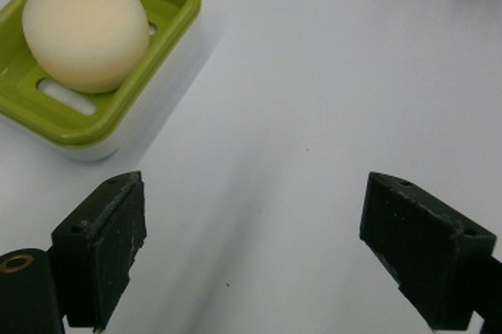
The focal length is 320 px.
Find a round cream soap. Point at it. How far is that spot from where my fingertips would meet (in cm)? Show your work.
Where the fingertips would meet: at (253, 192), depth ≈ 11.4 cm
Round cream soap: at (86, 41), depth ≈ 16.6 cm
Forward = object depth - fingertip depth = 16.6 - 11.4 = 5.2 cm
Right of the fingertips ≈ -8.4 cm
Down from the fingertips ≈ -7.7 cm
Total distance = √(forward² + right² + down²) = √(5.2² + (-8.4)² + (-7.7)²) = 12.5 cm
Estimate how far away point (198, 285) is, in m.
0.175
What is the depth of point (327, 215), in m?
0.193
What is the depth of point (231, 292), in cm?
17.5
